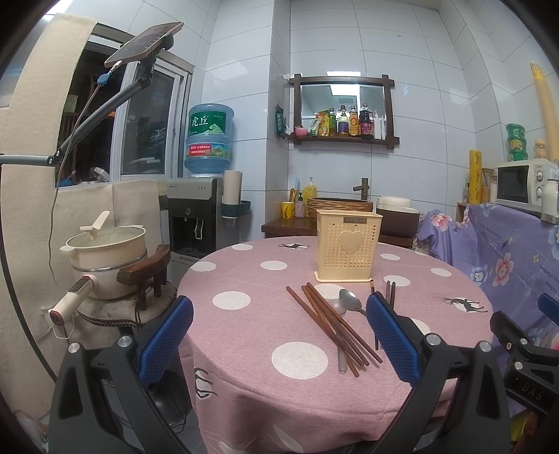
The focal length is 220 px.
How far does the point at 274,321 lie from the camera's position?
0.321 metres

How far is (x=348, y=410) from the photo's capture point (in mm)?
154

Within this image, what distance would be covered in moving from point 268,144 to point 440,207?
1248 millimetres

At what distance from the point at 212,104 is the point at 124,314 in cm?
102.9

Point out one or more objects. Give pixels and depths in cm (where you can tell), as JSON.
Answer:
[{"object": "round pink polka-dot table", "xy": [244, 279], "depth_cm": 47.5}, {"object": "cream pot", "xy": [104, 256], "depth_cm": 42.0}, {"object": "cream perforated utensil holder", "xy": [348, 251], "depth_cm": 44.8}, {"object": "water dispenser", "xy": [198, 209]}]

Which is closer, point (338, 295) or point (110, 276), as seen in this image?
point (338, 295)

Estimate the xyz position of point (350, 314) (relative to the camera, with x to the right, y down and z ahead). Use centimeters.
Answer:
(12.1, 13.8, 33.6)

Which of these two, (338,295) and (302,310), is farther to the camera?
(338,295)

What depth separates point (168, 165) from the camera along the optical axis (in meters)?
1.093

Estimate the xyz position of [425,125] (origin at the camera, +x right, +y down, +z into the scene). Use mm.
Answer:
(1030, -775, 1112)

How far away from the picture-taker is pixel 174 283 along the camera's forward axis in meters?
1.153

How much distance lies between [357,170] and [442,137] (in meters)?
0.733

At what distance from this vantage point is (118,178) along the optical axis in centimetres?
78.1

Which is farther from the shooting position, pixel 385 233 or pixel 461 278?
pixel 385 233

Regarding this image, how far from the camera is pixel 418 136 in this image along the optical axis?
115.1 cm

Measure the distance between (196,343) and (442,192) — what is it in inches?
64.15

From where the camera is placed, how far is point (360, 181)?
137.0 cm

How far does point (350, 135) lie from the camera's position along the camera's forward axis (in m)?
1.248
